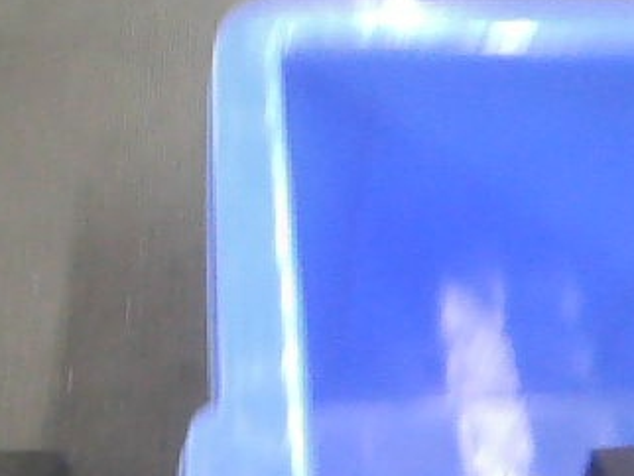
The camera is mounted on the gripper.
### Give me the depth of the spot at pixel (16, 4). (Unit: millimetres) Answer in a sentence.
The range from the camera to the spot at pixel (16, 4) is 543 mm.

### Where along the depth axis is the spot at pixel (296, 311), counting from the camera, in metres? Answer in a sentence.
From the viewpoint of this photo, the spot at pixel (296, 311) is 0.190 m away.

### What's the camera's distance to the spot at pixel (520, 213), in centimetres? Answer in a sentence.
The spot at pixel (520, 213) is at a depth of 29.4 cm.

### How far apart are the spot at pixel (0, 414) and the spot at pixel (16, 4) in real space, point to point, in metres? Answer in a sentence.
As the crow flies, the spot at pixel (0, 414) to the spot at pixel (16, 4) is 0.270 m.

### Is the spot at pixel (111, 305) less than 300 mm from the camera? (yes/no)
no

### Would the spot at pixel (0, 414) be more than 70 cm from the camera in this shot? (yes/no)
no

